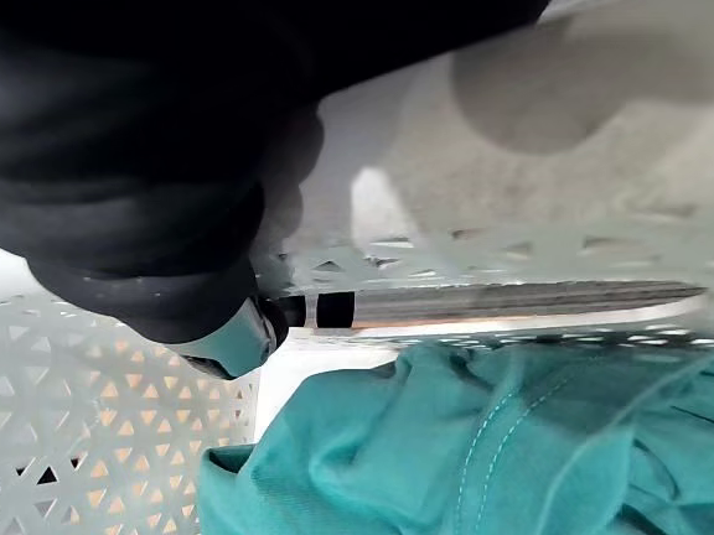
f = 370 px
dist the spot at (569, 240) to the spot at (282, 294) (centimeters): 6
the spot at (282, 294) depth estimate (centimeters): 9
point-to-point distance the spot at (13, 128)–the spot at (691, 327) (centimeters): 14
